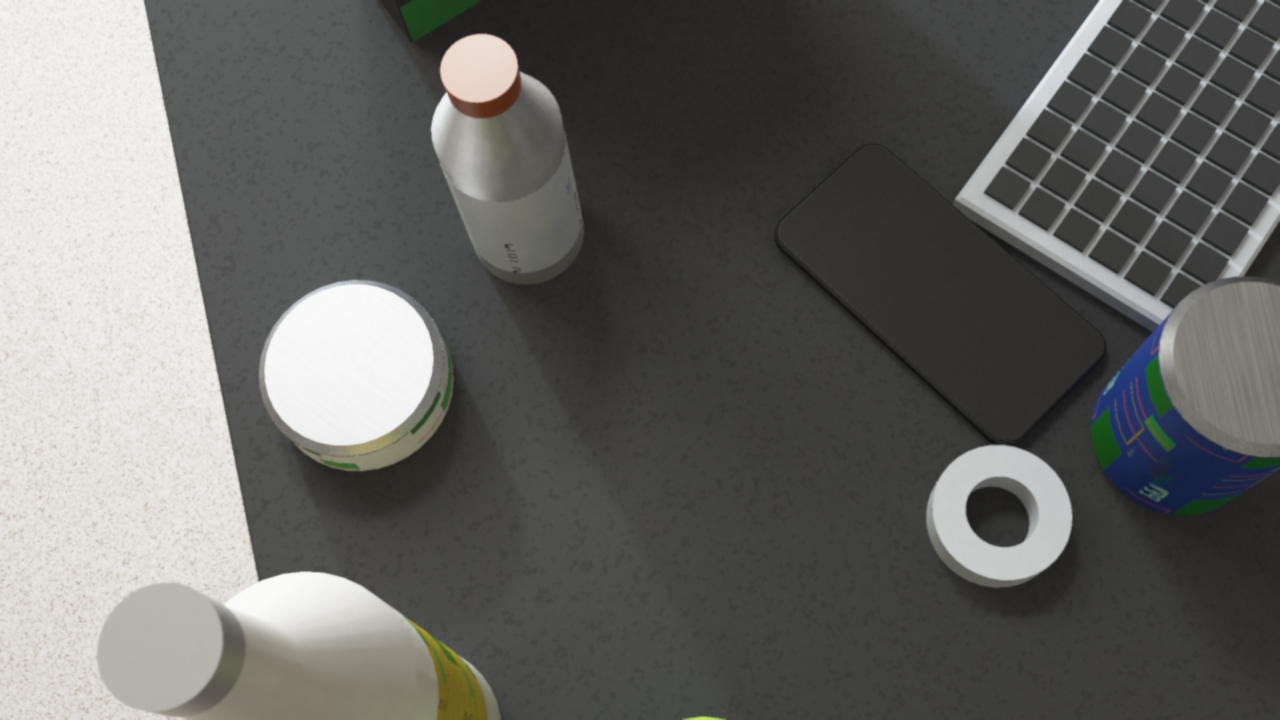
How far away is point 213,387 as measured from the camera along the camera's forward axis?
1420 mm

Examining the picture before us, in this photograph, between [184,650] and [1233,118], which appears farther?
[1233,118]

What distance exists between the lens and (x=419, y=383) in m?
0.626

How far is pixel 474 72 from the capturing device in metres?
0.538

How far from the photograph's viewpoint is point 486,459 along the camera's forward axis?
649 mm

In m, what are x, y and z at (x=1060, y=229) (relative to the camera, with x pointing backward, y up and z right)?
(-0.655, 0.062, 0.198)

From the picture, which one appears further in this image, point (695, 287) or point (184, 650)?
point (695, 287)

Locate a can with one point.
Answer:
(356, 375)

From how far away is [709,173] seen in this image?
27.24 inches

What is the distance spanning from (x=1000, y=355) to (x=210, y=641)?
0.423m

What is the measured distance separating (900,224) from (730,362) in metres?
0.106

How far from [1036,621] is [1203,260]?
18.7cm

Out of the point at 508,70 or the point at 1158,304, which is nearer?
the point at 508,70

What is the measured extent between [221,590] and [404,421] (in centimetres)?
81.5

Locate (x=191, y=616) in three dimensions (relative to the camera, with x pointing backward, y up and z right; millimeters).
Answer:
(-328, -61, -106)

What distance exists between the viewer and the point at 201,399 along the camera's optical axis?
1417 mm

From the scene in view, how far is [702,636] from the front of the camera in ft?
2.029

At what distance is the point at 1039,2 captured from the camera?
0.715 metres
